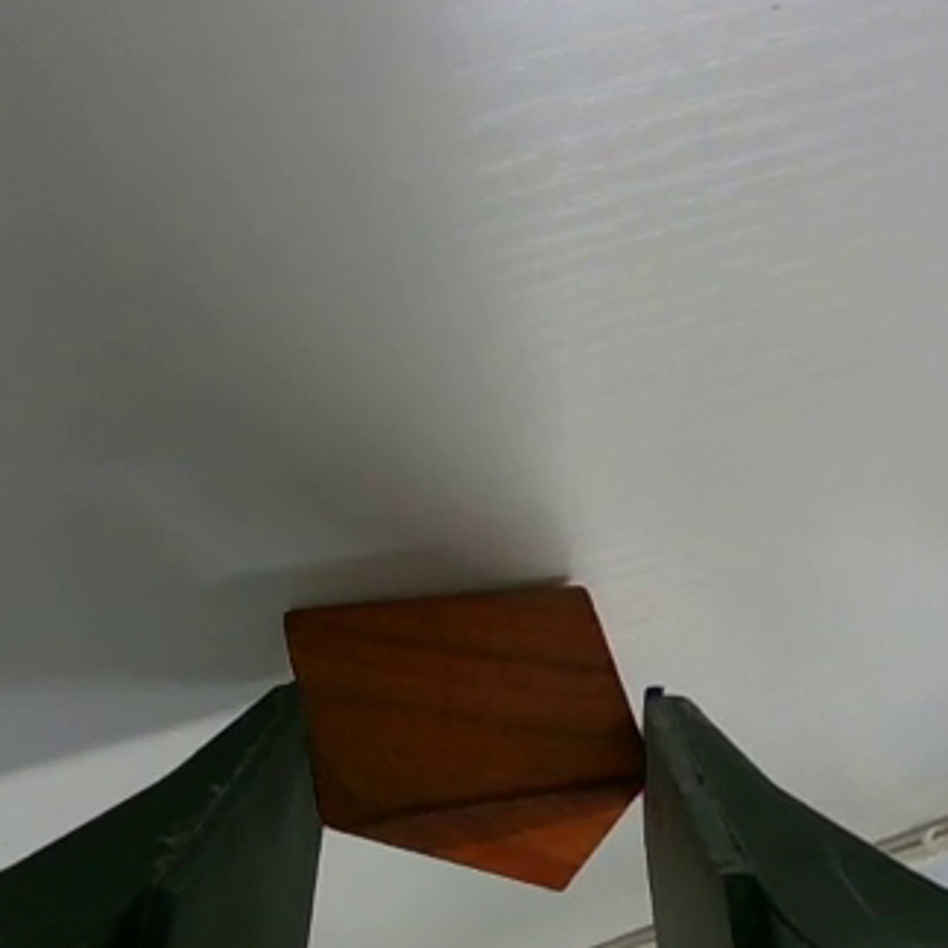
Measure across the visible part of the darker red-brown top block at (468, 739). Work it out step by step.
Real size ≈ 3.5 cm
Edge pixels: (455, 598), (480, 866)
Size in pixels = √((480 - 455)² + (866 - 598)²) = 269 px
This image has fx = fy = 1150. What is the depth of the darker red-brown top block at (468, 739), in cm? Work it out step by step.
Distance from the camera = focal length × real size / size in pixels = 1150 × 3.5 / 269 = 15.0 cm
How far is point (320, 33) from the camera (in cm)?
8.5
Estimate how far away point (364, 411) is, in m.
0.118
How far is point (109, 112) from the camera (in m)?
0.084
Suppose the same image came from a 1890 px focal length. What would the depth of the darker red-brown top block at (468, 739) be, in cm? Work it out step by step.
Distance from the camera = focal length × real size / size in pixels = 1890 × 3.5 / 269 = 24.6 cm
